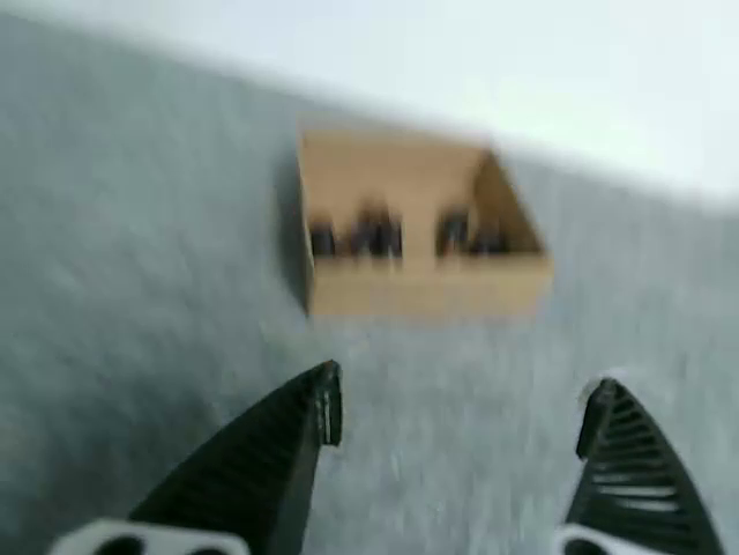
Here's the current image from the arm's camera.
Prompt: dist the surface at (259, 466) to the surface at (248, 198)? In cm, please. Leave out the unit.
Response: 29.6

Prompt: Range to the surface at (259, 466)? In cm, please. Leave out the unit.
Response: 9.0

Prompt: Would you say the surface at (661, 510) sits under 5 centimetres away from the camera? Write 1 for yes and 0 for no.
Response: 0

